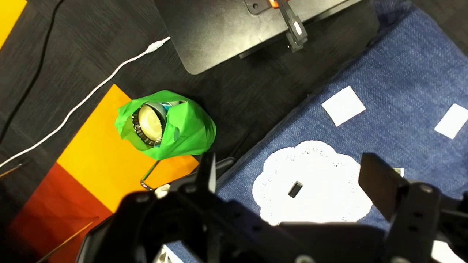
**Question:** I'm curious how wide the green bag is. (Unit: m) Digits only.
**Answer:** 0.395

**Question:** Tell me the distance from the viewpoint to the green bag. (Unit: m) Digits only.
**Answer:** 1.114

